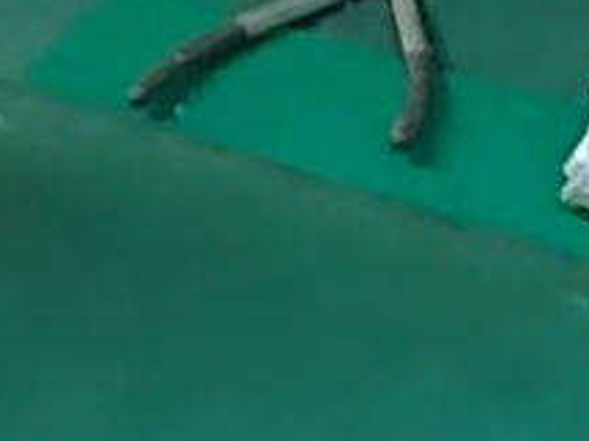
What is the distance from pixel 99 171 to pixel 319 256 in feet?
0.316

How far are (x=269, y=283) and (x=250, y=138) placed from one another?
2.85 inches

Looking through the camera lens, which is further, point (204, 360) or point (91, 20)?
point (91, 20)

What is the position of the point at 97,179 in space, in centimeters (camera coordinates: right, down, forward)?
(-6.9, -1.4, 67.4)

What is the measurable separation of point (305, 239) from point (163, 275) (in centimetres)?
4.9

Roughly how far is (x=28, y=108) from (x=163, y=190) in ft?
0.234

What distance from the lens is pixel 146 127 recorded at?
0.684 meters

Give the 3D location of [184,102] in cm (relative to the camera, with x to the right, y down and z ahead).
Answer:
(-3.9, -4.3, 69.0)

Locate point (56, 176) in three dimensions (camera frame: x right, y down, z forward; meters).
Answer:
(-0.084, -0.016, 0.681)

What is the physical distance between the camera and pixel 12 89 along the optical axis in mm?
718

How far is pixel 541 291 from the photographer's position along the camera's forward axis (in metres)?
0.588

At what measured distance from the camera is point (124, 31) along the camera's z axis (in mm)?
715

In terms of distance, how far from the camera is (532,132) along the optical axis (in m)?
0.653

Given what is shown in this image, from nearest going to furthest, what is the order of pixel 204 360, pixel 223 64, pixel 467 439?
pixel 467 439 < pixel 204 360 < pixel 223 64

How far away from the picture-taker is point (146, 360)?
0.611 meters

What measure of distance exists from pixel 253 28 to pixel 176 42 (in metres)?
0.030

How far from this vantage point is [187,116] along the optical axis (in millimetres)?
687

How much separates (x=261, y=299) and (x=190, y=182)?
0.225 ft

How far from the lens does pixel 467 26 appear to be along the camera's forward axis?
0.755 m

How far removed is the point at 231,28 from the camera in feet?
2.383

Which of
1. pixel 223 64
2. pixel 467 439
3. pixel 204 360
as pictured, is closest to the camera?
pixel 467 439

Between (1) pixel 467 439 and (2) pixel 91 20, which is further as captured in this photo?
(2) pixel 91 20
